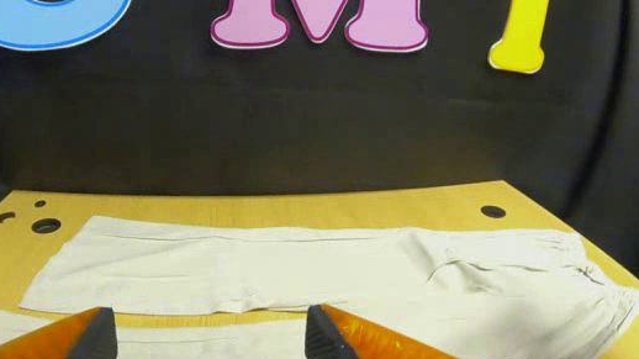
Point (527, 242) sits 64.2 centimetres from the camera.
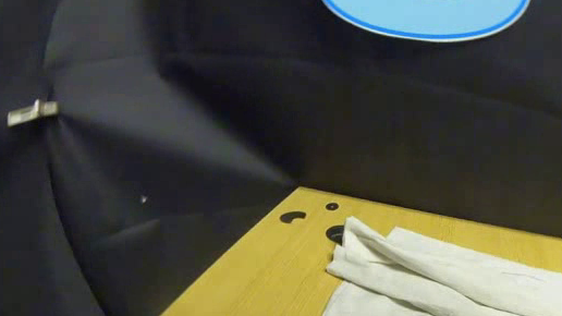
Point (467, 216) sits 54.6 centimetres from the camera.
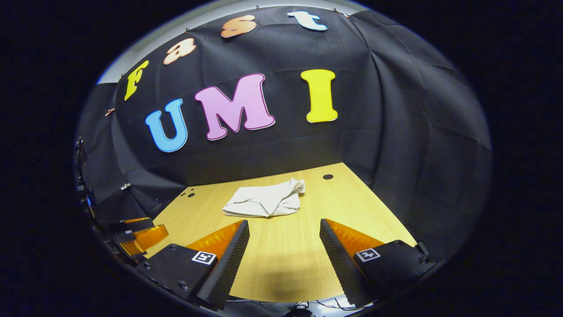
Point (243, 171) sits 78.3 centimetres from the camera.
